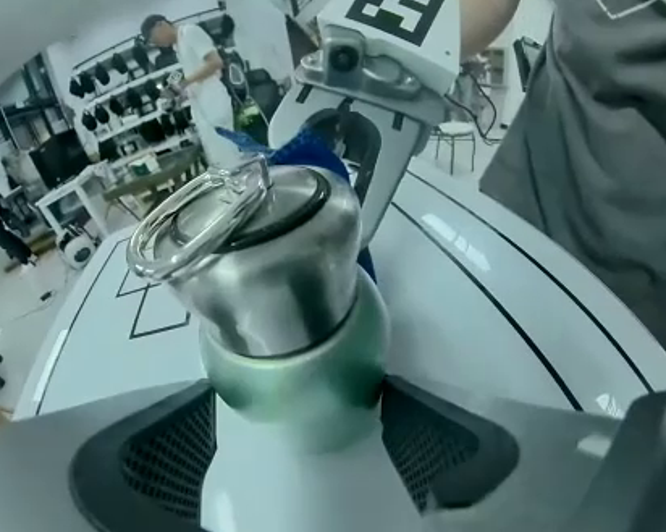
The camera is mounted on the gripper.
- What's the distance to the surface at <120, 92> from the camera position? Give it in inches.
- 67.7 in
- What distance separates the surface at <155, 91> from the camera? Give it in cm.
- 192.2 cm
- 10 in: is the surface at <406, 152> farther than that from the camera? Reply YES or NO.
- NO
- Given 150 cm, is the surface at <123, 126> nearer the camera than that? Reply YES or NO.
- NO
